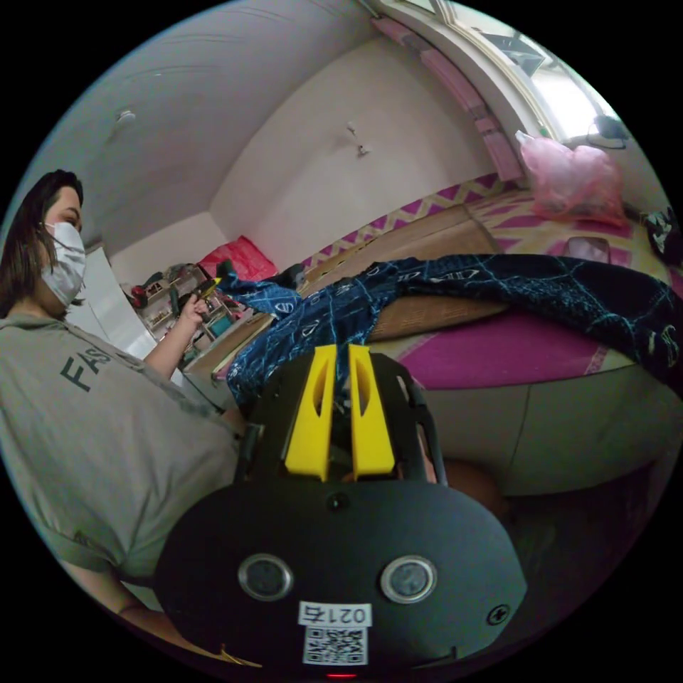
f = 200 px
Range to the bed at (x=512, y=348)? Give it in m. roughly 0.19 metres
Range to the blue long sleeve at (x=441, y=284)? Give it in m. roughly 0.36 metres
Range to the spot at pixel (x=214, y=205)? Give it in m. roughly 3.19 metres
